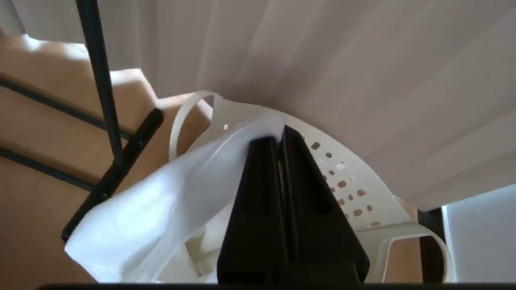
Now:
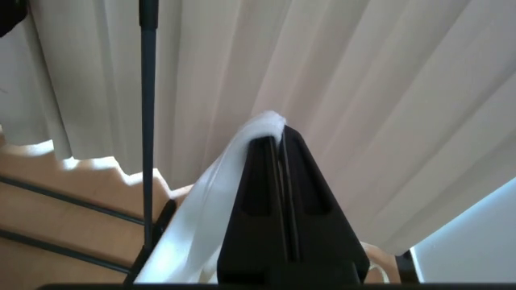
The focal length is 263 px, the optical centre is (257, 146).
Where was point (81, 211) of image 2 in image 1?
[36, 107]
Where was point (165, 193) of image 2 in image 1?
[150, 100]
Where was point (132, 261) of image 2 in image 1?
[99, 177]
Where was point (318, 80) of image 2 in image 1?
out of view
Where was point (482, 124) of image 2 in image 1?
out of view
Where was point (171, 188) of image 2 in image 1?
[158, 96]
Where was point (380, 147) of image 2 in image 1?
[466, 62]
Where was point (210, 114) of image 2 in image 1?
out of view
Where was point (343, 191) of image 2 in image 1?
[382, 124]
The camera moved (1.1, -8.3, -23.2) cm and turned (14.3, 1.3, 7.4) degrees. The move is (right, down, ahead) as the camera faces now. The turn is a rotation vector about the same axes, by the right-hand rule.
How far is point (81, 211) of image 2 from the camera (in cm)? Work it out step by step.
In image 1: (36, 107)
Lens distortion: too large to triangulate
Depth by eye ~ 89.9 cm
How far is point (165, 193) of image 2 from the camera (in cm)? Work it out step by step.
In image 1: (150, 100)
Lens distortion: small
Corrected for the turn = (150, 100) rotated by (-14.3, -1.3, -7.4) degrees = (143, 180)
Parallax in x = 143 - 165 = -22 px
Pixels from centre = 143 - 257 = -114 px
Depth = (focal length * move right - pixels from centre * move ahead) / parallax = (263 * 1.1 - (-114) * (-23.2)) / (-22) = (289.3 - 2644.8) / (-22) = -2355.5 / (-22) = 107.1 cm
